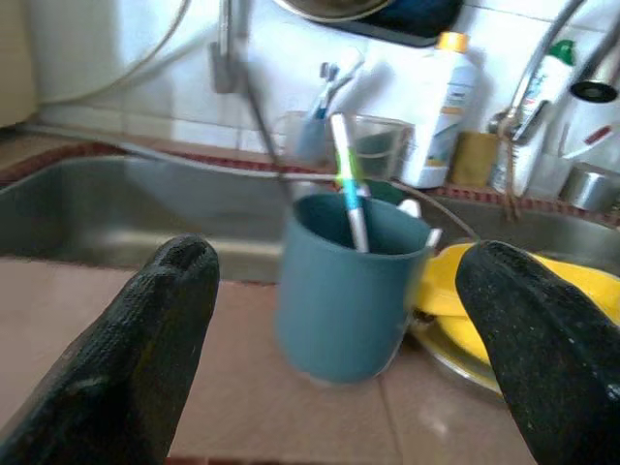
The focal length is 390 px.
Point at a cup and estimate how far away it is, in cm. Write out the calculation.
Position in the image: (343, 292)
Edges: (283, 257), (409, 301)
Apparent span = sqrt((409 - 283)**2 + (301 - 257)**2) = 133 px
True span ~ 7.1 cm
Distance from the camera = focal length * true span / apparent span = 390 * 7.1 / 133 = 20.8 cm
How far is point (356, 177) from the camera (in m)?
0.248
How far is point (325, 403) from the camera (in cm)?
21.6
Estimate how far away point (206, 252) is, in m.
0.094
